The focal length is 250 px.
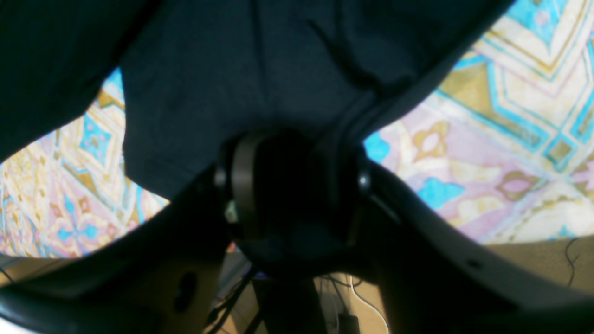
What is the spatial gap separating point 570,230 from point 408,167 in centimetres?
6.1

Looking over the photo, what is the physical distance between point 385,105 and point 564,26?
2.33 inches

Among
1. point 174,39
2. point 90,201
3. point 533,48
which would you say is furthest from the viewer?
point 90,201

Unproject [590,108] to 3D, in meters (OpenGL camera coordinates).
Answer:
(0.098, 0.019, -0.083)

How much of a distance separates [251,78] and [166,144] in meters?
0.062

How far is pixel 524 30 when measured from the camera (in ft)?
0.275

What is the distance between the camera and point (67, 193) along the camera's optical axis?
0.673 feet

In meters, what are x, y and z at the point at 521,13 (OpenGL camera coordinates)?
(0.075, 0.051, -0.083)

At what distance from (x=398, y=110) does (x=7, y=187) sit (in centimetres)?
34.9

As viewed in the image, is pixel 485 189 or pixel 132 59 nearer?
pixel 485 189

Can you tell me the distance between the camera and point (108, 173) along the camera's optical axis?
0.182m

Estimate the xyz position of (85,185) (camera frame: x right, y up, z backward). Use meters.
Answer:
(-0.162, -0.014, -0.194)

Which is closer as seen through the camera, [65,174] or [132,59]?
[132,59]

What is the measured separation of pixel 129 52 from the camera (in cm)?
13.9

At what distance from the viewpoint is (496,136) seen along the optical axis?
93 mm

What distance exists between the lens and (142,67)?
0.138 m

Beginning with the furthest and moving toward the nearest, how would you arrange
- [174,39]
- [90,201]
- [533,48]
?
1. [90,201]
2. [174,39]
3. [533,48]

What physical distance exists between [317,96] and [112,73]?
0.446ft

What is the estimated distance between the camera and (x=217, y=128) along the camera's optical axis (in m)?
0.128

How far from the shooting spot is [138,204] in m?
0.176

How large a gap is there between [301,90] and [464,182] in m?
0.075

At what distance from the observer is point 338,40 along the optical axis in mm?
99
